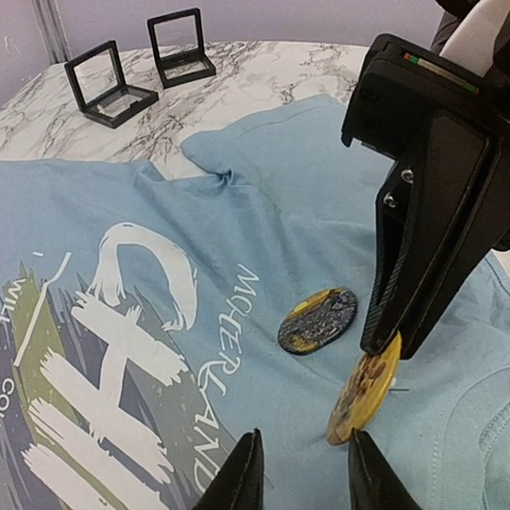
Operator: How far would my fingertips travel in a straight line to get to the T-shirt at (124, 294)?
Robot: Around 17.0cm.
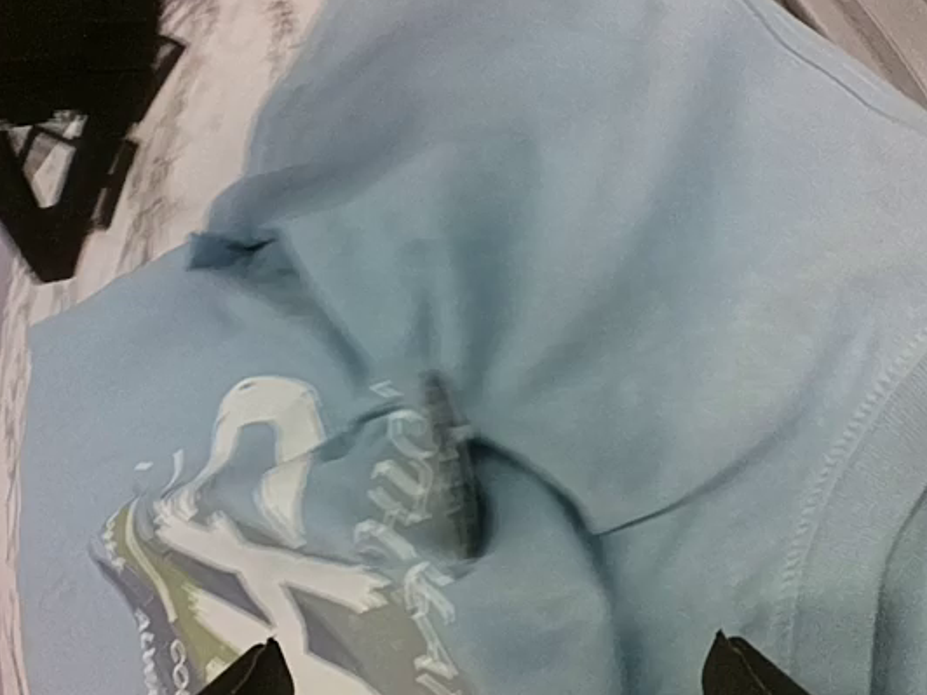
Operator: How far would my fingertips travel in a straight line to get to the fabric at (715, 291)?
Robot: Around 9.7cm.
